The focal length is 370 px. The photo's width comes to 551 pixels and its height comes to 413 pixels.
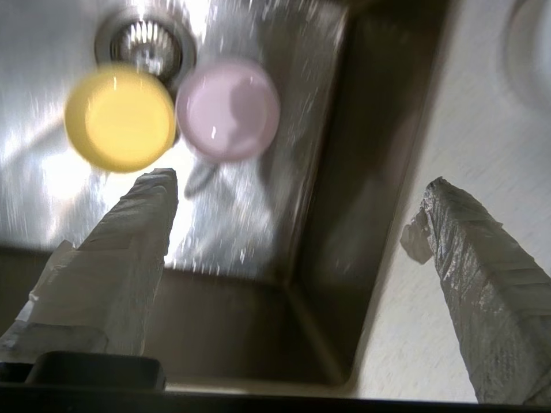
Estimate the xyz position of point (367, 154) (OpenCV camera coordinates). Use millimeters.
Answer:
(90, -52, 368)

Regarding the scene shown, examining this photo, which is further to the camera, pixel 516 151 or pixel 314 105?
pixel 314 105

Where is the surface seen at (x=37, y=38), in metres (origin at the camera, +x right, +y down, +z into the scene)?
(-0.279, -0.197, 0.424)

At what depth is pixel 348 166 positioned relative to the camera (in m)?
0.401

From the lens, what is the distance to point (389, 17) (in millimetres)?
368

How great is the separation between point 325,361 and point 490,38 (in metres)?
0.320

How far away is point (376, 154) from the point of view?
35.2cm

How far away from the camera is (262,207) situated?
1.590ft

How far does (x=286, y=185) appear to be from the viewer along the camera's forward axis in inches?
19.07

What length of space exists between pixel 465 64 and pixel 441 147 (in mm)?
69

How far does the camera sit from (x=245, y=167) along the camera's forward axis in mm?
475

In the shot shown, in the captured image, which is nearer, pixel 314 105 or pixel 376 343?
pixel 376 343

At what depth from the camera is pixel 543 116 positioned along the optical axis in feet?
1.052

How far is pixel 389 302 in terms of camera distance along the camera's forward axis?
314 mm

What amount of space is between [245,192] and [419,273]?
0.787 feet

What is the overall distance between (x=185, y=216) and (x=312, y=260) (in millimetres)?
170

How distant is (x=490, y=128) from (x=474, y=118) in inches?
0.67

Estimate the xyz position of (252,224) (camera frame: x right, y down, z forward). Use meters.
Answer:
(-0.031, 0.023, 0.486)

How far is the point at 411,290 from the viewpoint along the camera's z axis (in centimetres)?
31.7

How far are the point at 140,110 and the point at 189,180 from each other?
10.1 centimetres
